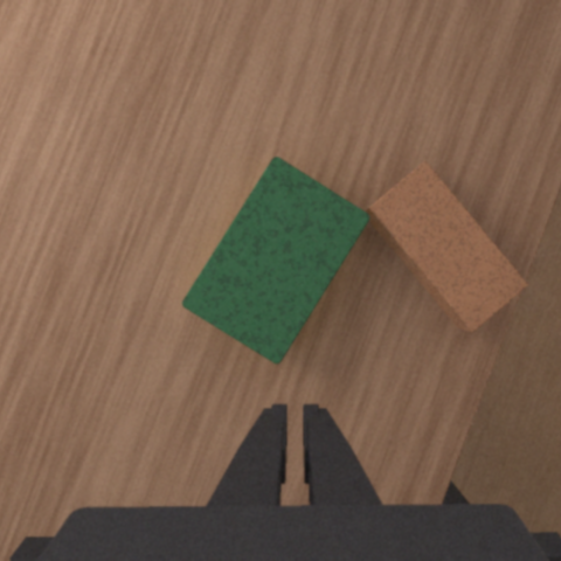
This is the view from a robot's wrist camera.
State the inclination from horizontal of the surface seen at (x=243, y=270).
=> 0 degrees
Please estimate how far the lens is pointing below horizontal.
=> 89 degrees
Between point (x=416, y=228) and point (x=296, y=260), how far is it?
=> 7.8 cm
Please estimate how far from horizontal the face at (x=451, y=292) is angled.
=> 1 degree
